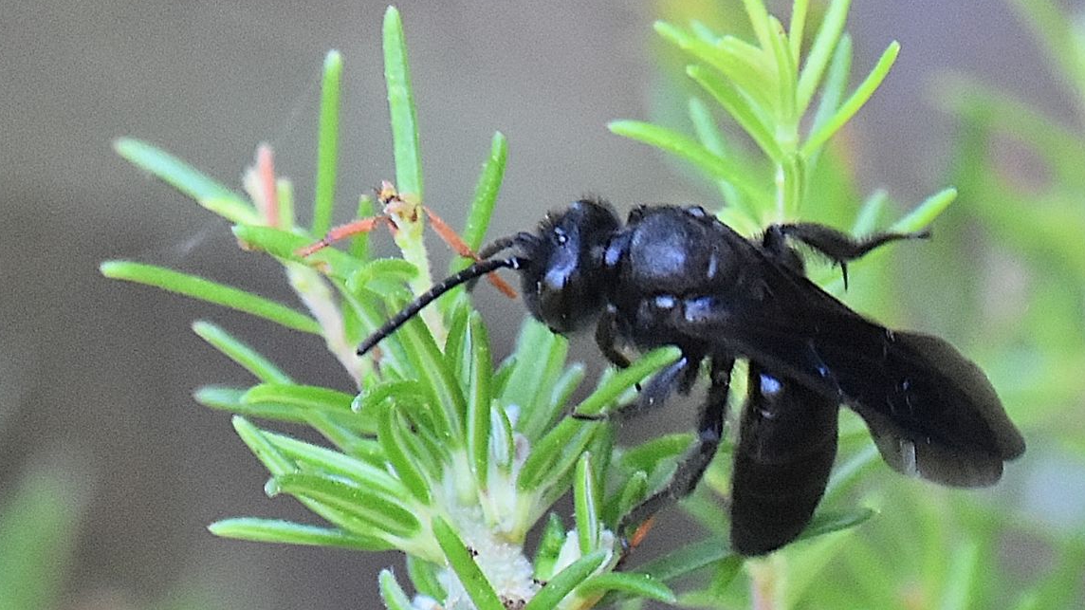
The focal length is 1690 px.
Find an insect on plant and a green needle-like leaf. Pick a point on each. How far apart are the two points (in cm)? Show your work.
Insect on plant: at (773, 338), depth ≈ 6.2 cm
Green needle-like leaf: at (211, 293), depth ≈ 4.9 cm
Difference across the image ≈ 1.8 cm
Depth difference = 6.2 - 4.9 = 1.3 cm
Total distance = √(difference across the image² + depth difference²) = √(1.8² + 1.3²) = 2.2 cm
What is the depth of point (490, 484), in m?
0.05
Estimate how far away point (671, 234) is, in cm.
6.2
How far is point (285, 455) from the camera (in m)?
0.05
